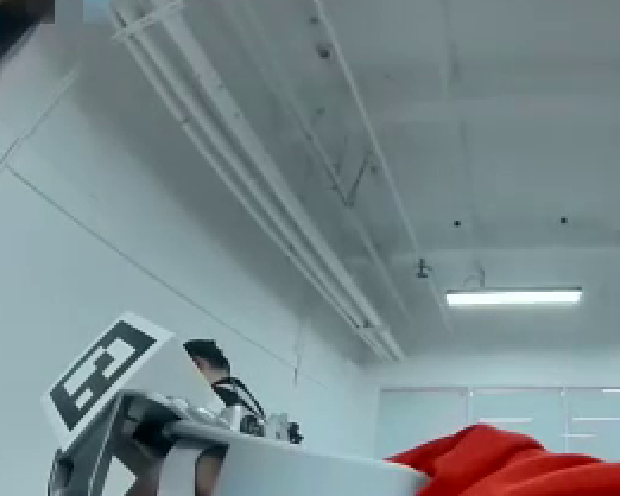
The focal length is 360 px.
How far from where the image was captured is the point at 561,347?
343.7 cm

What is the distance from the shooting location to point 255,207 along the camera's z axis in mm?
2628

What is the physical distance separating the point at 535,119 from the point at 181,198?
262.4 cm

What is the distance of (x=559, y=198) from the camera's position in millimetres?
2972

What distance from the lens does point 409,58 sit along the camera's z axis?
263.7cm

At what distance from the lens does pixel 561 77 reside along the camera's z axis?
7.426 ft

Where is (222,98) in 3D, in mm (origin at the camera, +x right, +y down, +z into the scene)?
(-464, -757, 2000)

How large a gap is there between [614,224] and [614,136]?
1.070 meters

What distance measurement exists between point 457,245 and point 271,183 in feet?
7.329

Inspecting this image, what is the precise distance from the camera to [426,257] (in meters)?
3.907

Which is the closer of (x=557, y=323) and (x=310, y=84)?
(x=310, y=84)

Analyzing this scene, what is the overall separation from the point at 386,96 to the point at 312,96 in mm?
570

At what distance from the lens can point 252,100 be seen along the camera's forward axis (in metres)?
3.048

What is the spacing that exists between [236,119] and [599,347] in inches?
167.22

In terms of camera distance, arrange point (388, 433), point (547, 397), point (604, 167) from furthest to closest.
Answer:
point (388, 433) > point (547, 397) > point (604, 167)

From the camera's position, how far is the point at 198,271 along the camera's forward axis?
2646 mm

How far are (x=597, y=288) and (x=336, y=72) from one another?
11.673 feet

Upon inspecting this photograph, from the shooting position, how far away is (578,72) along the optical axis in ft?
7.135

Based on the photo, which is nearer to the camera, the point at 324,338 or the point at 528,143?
the point at 528,143

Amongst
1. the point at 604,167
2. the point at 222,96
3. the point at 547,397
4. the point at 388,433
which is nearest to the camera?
the point at 222,96

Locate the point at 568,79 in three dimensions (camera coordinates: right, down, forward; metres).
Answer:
(1.692, -1.395, 2.242)

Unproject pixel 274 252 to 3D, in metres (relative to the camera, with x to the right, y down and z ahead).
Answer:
(-0.316, 0.040, 3.466)

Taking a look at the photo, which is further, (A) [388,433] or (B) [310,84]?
(A) [388,433]
